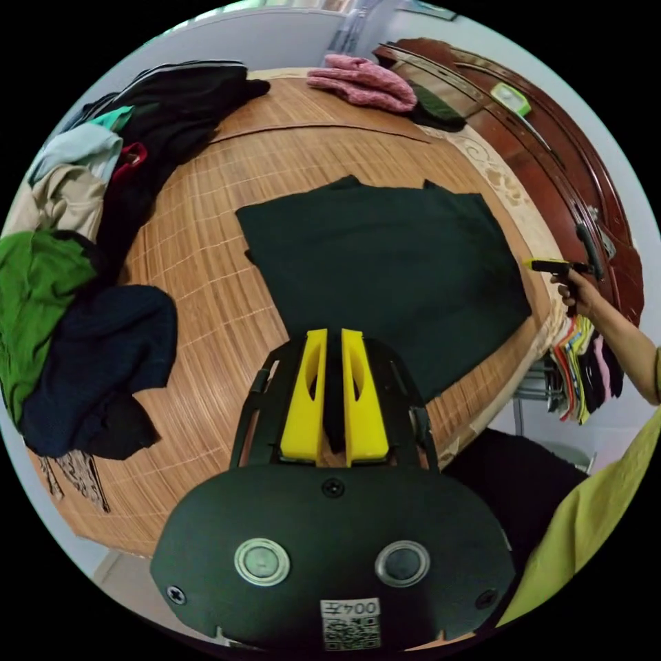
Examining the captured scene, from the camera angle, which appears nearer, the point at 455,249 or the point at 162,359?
the point at 162,359

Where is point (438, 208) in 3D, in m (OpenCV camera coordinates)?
(0.221, -0.267, 0.317)

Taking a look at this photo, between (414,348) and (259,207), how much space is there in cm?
30.9

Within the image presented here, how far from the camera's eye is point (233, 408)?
0.700 ft

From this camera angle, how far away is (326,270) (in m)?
0.247

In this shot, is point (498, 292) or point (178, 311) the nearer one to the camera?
point (178, 311)

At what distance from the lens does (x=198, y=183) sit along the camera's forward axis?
229 millimetres

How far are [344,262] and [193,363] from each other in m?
0.239

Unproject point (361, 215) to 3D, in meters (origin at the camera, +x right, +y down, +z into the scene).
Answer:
(0.046, -0.190, 0.271)

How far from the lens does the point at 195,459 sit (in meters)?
0.190

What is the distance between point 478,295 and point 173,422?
0.532 metres

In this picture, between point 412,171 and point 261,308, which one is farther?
point 412,171

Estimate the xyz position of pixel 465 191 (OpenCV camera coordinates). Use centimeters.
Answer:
(38.4, -42.1, 38.7)

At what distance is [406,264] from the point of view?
0.274 metres

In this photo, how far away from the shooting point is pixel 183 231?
0.719ft

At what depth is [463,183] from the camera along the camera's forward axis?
1.292 feet

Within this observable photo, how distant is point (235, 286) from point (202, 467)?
248mm

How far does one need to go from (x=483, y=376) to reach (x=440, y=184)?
467mm

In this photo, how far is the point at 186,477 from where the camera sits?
0.593 feet

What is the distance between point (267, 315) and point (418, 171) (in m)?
0.492

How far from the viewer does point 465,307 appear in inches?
11.47
